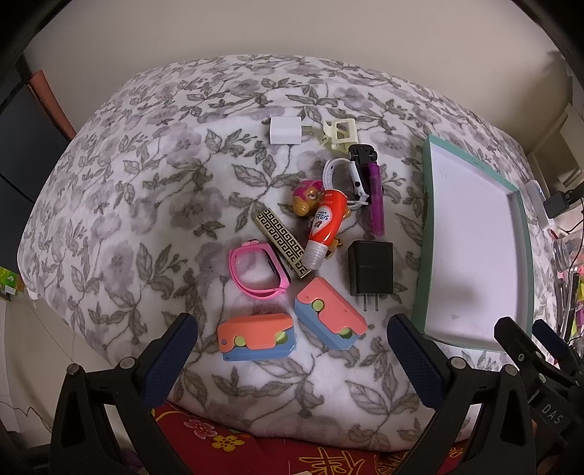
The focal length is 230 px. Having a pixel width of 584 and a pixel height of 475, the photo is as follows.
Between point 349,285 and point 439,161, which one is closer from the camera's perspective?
point 349,285

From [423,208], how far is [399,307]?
0.134 meters

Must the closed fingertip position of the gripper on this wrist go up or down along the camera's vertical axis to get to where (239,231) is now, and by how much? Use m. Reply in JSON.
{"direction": "up", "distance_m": 0.056}

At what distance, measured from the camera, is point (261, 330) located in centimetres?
18.7

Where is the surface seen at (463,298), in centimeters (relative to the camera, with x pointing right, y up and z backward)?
(21.0, -5.8, -21.0)

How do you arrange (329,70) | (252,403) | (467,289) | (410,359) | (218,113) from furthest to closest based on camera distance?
(329,70) > (218,113) > (467,289) > (252,403) > (410,359)

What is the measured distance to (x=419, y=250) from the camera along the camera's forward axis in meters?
0.234

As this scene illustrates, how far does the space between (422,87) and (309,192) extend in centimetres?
47.6

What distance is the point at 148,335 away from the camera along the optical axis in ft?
0.655

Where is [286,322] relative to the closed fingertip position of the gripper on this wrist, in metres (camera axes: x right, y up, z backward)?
(-0.004, -0.028, -0.059)

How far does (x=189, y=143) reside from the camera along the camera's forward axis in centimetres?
28.4

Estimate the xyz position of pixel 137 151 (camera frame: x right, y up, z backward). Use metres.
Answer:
(-0.261, 0.168, -0.288)

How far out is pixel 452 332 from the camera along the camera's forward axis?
199 mm

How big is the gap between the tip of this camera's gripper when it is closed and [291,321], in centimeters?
6.6

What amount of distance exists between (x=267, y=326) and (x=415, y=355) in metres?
0.135

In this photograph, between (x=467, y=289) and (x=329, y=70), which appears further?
(x=329, y=70)

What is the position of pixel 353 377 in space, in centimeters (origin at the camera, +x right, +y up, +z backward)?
(6.2, -12.4, -18.9)

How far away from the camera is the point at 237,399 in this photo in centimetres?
17.9

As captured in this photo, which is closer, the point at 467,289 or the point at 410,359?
the point at 410,359

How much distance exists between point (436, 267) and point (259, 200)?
223 mm

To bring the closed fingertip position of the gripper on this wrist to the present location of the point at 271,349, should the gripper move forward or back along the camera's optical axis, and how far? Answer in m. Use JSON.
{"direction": "forward", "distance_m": 0.053}

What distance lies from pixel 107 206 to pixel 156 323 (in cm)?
20.7

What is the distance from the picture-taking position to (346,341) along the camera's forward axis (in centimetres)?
18.6

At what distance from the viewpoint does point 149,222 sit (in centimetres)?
24.4

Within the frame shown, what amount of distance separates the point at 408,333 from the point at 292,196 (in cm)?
18.0

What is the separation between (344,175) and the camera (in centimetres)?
26.7

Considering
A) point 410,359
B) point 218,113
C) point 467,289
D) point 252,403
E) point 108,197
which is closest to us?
point 410,359
